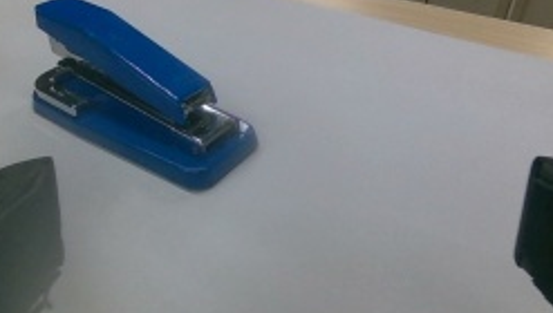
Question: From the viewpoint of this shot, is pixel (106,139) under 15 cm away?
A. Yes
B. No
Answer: B

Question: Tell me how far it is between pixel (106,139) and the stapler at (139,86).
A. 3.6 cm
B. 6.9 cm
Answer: A

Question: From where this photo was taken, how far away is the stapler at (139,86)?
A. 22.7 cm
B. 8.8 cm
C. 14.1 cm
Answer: A

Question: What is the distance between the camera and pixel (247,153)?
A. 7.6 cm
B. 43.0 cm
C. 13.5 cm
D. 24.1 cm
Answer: D

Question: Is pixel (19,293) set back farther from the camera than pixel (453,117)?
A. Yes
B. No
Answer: B

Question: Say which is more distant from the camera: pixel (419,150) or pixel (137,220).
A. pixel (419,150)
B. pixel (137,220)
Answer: A

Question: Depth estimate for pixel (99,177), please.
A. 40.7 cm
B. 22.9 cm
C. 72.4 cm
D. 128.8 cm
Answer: B

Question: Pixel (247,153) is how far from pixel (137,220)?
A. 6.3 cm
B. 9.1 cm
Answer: A

